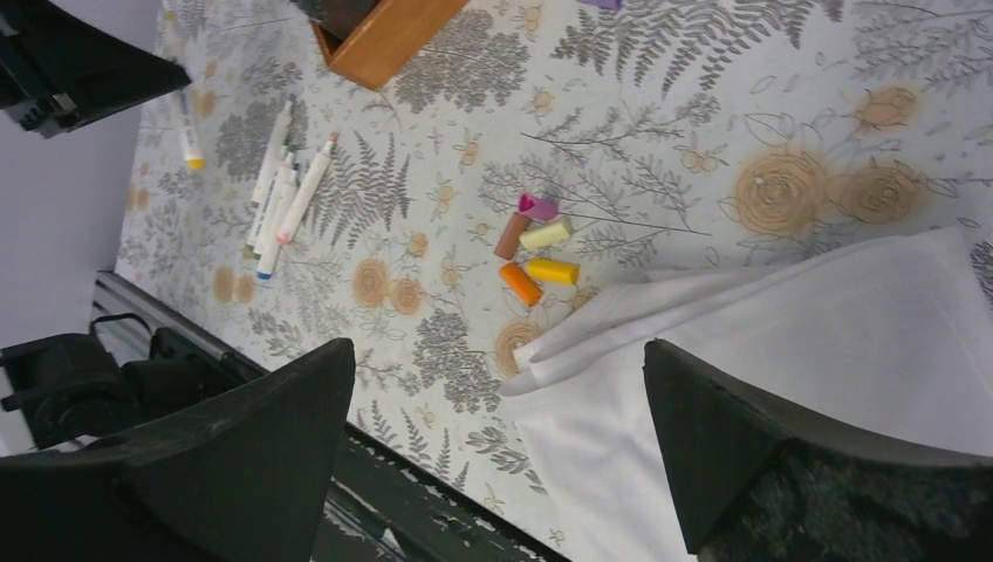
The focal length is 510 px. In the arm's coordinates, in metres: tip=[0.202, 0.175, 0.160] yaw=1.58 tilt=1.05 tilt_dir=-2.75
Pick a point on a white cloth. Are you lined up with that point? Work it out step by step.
White cloth: at (853, 330)
Spot straight below the gripper: (656, 330)
Error right in the picture ≈ 0.091 m
Error up in the picture ≈ 0.002 m
Picture right, in the arm's axes = (cos(yaw), sin(yaw)) = (cos(1.58), sin(1.58)) = (-0.009, 1.000)
Picture up, in the arm's axes = (-sin(yaw), cos(yaw)) = (-1.000, -0.009)
Move = error right × picture right + error up × picture up = 0.091 × (-0.009, 1.000) + 0.002 × (-1.000, -0.009) = (-0.003, 0.091) m
Target = tip + move = (0.202, 0.175) + (-0.003, 0.091) = (0.199, 0.266) m
Length of the move = √((-0.003)² + 0.091²) = 0.091 m
Lined up (within 0.02 m)? 0.091 ≥ 0.02, so no
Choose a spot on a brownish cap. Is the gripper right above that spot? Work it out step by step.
Brownish cap: at (519, 223)
Spot straight below the gripper: (656, 330)
Error right in the picture ≈ -0.083 m
Error up in the picture ≈ 0.067 m
Picture right, in the arm's axes = (cos(yaw), sin(yaw)) = (cos(1.58), sin(1.58)) = (-0.009, 1.000)
Picture up, in the arm's axes = (-sin(yaw), cos(yaw)) = (-1.000, -0.009)
Move = error right × picture right + error up × picture up = -0.083 × (-0.009, 1.000) + 0.067 × (-1.000, -0.009) = (-0.066, -0.084) m
Target = tip + move = (0.202, 0.175) + (-0.066, -0.084) = (0.136, 0.091) m
Length of the move = √((-0.066)² + (-0.084)²) = 0.107 m
Lined up (within 0.02 m)? 0.107 ≥ 0.02, so no
